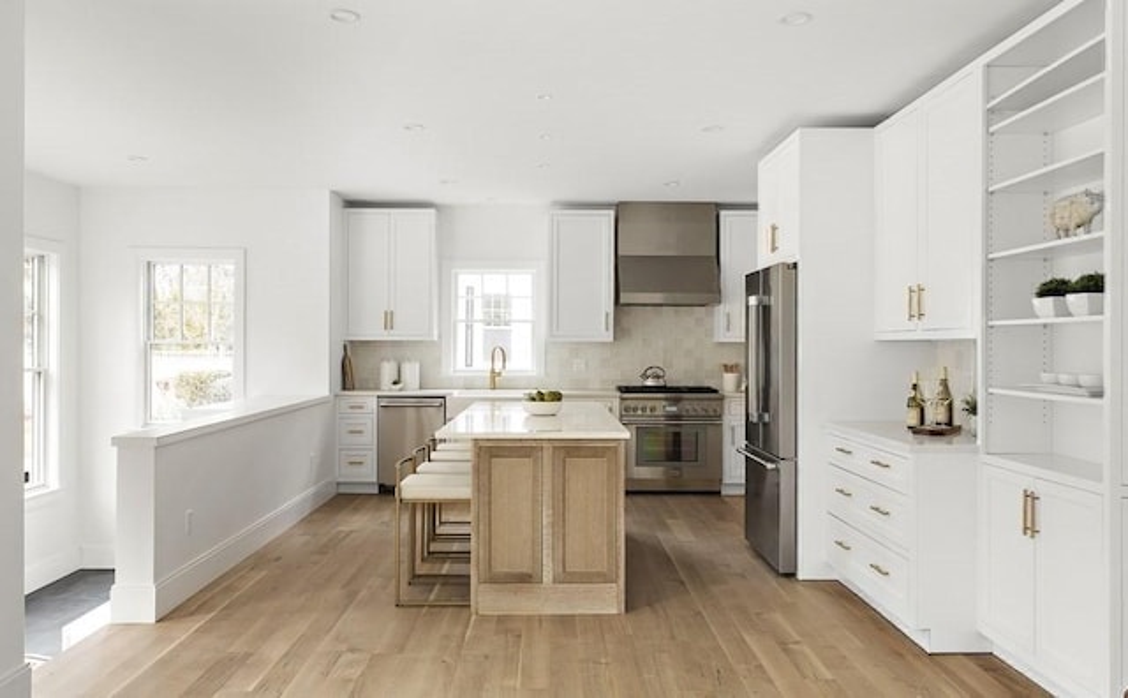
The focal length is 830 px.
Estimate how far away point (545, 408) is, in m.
4.621
